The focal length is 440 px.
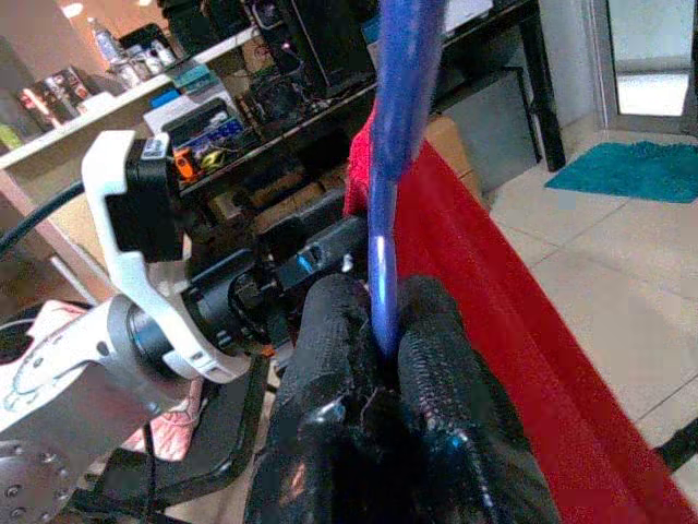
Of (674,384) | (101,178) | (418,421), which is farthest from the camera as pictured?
(674,384)

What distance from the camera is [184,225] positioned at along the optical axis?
0.604 ft

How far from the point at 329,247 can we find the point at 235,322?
5.2cm

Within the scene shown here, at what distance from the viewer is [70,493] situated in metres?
0.214

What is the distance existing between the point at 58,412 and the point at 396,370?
0.605ft

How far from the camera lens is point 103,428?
205 millimetres

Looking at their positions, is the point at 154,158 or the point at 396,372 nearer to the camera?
the point at 396,372

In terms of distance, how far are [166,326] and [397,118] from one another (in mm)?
156

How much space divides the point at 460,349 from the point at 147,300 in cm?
15.0

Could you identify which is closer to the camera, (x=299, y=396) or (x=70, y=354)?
(x=299, y=396)

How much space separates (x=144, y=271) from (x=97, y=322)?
0.046 m

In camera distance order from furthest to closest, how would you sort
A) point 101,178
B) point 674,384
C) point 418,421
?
point 674,384 > point 101,178 > point 418,421

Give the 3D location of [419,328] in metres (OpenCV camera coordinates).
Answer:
(0.011, 0.011, 0.071)

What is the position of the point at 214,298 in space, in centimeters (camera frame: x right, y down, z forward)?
(-5.6, 1.7, 18.5)

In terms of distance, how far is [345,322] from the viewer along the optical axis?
72 millimetres

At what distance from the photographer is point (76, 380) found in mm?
187

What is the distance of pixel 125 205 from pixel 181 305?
0.048 metres

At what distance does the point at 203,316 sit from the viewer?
0.617 feet

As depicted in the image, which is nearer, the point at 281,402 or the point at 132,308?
the point at 281,402

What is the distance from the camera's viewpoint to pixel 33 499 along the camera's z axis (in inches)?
7.86

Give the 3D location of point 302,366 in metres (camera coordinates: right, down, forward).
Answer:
(-0.007, 0.016, 0.067)

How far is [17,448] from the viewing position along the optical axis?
19.1 centimetres

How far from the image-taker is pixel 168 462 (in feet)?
2.661
